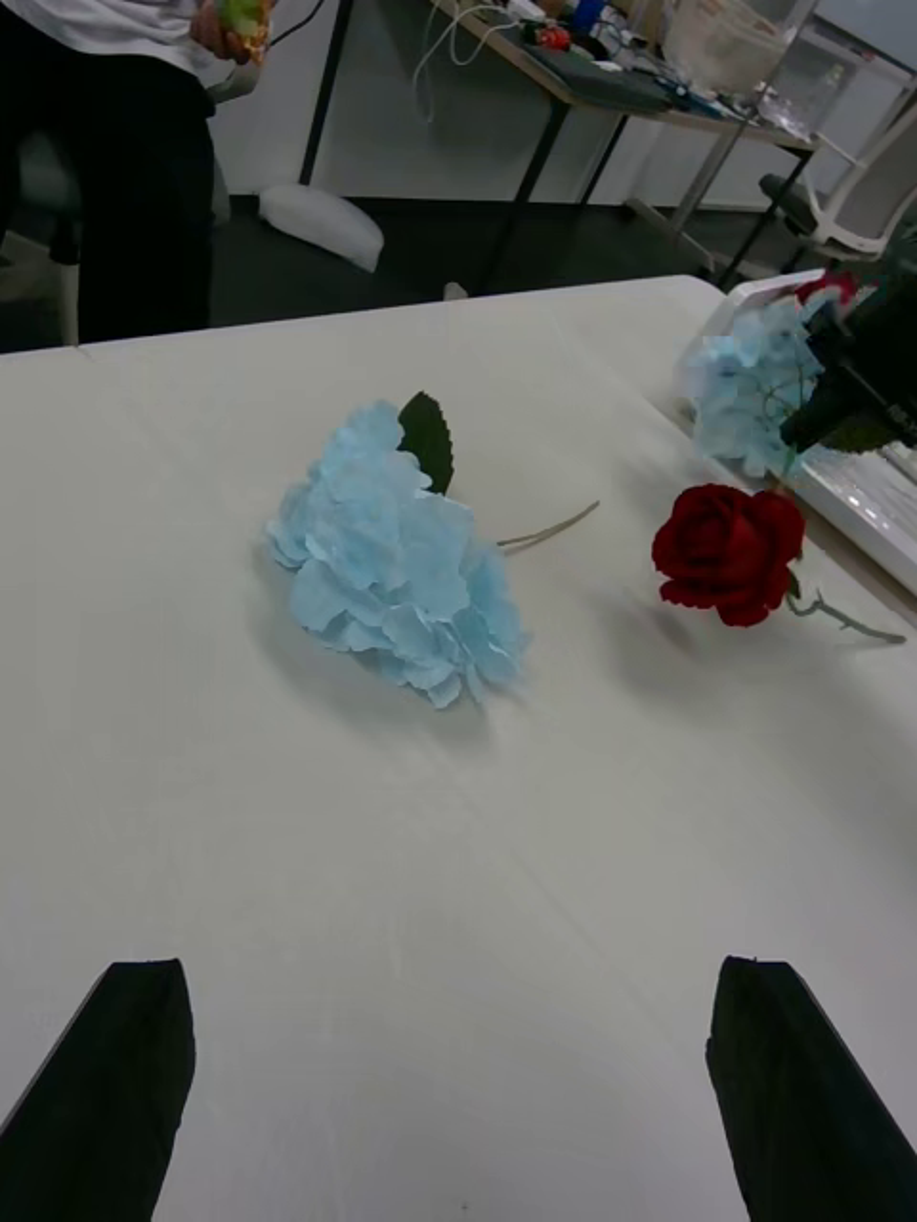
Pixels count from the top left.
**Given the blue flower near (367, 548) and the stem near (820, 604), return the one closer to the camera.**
blue flower

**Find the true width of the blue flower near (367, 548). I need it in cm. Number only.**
10.1

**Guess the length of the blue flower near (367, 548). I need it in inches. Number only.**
5.9

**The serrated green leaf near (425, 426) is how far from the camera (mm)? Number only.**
415

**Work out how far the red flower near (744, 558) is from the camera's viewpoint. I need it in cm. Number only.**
44.0

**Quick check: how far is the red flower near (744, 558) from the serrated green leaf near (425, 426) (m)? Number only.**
0.201

